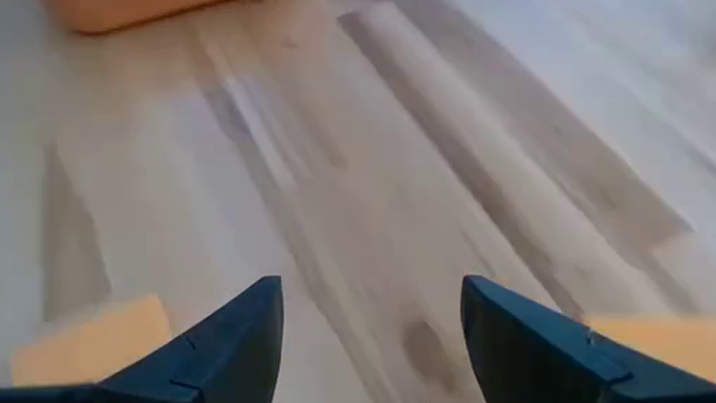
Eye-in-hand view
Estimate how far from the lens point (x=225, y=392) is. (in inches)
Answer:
2.6
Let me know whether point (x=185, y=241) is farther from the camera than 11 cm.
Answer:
yes
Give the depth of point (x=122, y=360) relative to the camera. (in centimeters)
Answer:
17.7
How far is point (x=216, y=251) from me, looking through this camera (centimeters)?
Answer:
22.0
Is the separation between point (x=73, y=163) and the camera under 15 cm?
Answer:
no
